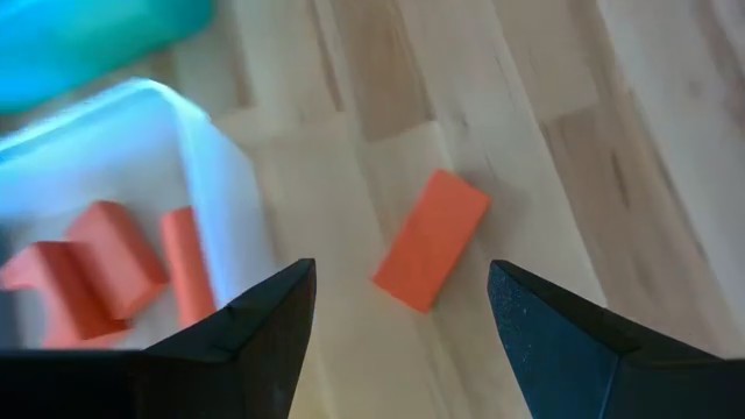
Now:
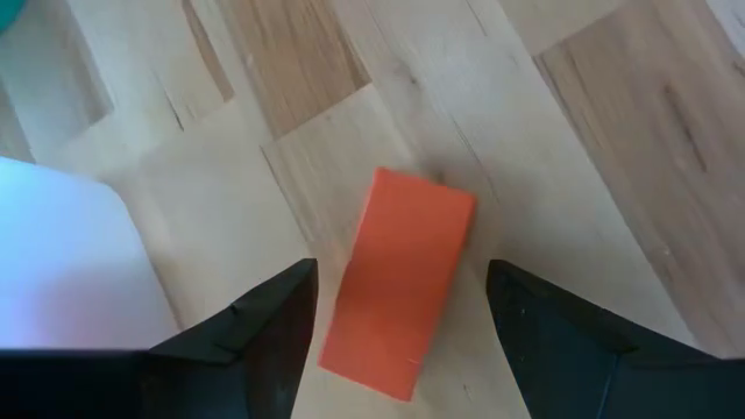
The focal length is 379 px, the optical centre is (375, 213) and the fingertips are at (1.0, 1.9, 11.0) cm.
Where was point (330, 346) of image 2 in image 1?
[383, 272]
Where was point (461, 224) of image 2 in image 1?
[478, 215]
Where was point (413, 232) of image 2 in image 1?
[450, 212]
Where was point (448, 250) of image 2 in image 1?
[465, 231]
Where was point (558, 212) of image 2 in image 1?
[539, 219]
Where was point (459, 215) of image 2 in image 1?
[477, 209]
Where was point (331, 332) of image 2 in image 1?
[384, 264]
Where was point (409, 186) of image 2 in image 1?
[452, 185]
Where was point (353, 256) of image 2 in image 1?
[405, 226]
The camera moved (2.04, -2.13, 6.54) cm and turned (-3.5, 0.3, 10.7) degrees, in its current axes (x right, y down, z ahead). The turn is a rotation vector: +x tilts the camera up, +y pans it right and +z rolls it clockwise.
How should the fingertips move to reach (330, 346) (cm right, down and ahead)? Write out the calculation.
Same point in image 1: (383, 272)
Lens distortion: small
With the camera's turn undone = (383, 272) rotated by (3.5, -0.3, -10.7) degrees = (390, 246)
Parallax in y = 246 - 346 = -100 px
Pixels from centre = 246 - 213 = 33 px
Depth = (focal length × move down - pixels from centre × move ahead) / parallax = (379 × (-2.13) - 33 × 6.54) / (-100) = (-807.27 - 215.82) / (-100) = -1023.09 / (-100) = 10.2 cm
Right of the camera = (x - centre x) × depth / focal length = (330 - 375) × 10.2 / 379 = -1.2 cm
Down from the camera = (y - centre y) × depth / focal length = (346 - 213) × 10.2 / 379 = 3.6 cm
Offset = (right, down, depth) - fingertips = (-1.2, 3.6, 10.2) - (1.0, 1.9, 11.0) = (-2.2, 1.7, -0.8) cm
Is that point where the fingertips would close? maybe
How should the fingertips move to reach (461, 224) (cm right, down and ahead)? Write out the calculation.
Same point in image 1: (478, 215)
Lens distortion: small
With the camera's turn undone = (478, 215) rotated by (3.5, -0.3, -10.7) degrees = (473, 173)
Parallax in y = 173 - 224 = -51 px
Pixels from centre = 173 - 213 = -40 px
Depth = (focal length × move down - pixels from centre × move ahead) / parallax = (379 × (-2.13) - (-40) × 6.54) / (-51) = (-807.27 - (-261.6)) / (-51) = -545.67 / (-51) = 10.7 cm
Right of the camera = (x - centre x) × depth / focal length = (461 - 375) × 10.7 / 379 = 2.4 cm
Down from the camera = (y - centre y) × depth / focal length = (224 - 213) × 10.7 / 379 = 0.3 cm
Offset = (right, down, depth) - fingertips = (2.4, 0.3, 10.7) - (1.0, 1.9, 11.0) = (1.4, -1.6, -0.3) cm
Is that point where the fingertips would close? maybe
